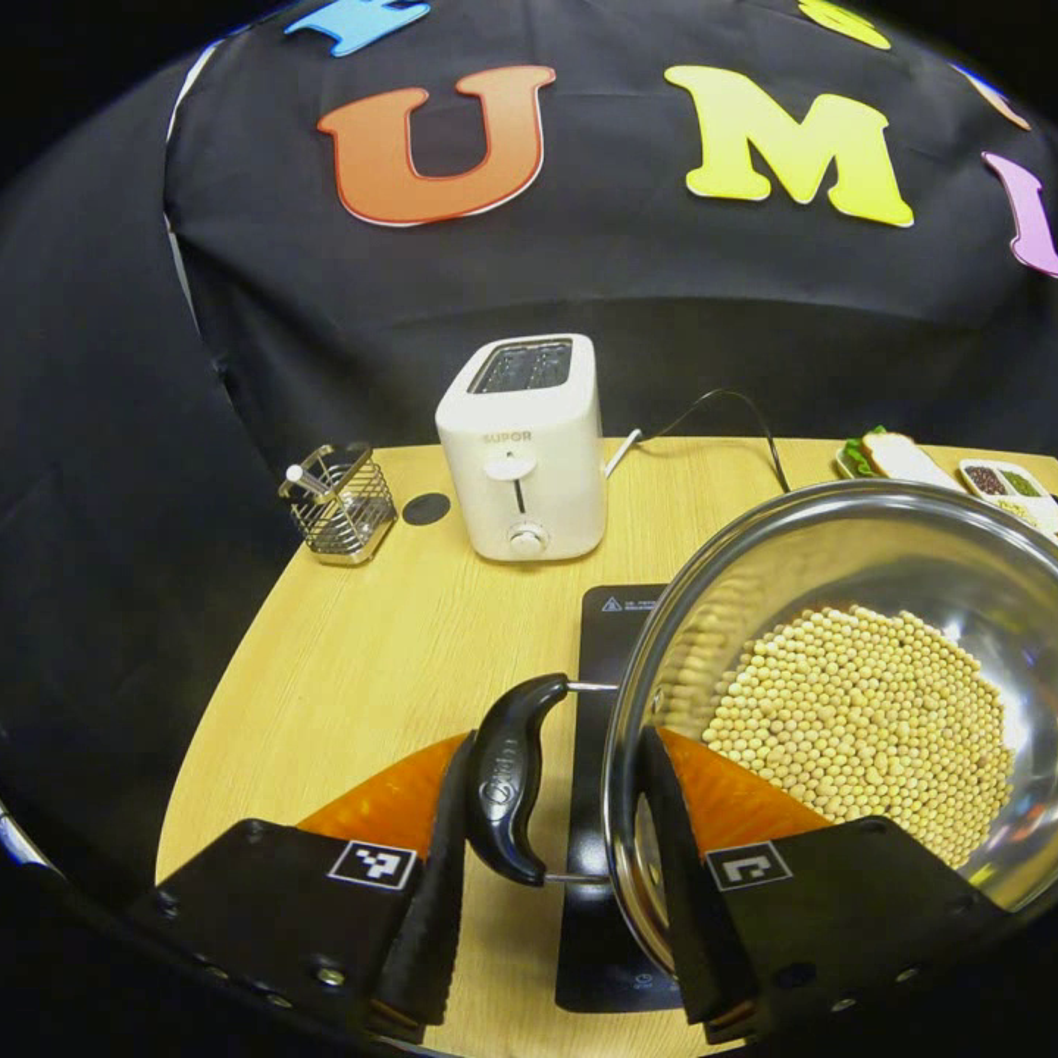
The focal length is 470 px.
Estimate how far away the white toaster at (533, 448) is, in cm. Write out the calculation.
Actual size ≈ 11.4 cm
Opposite edges: (446, 456), (600, 442)
Size in the image = √((600 − 446)² + (456 − 442)²) = 155 px
Depth = focal length × actual size ÷ size in the image = 470 × 11.4 ÷ 155 = 34.6 cm
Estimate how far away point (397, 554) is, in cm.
43.5
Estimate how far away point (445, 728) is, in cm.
29.1
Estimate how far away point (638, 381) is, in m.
0.587
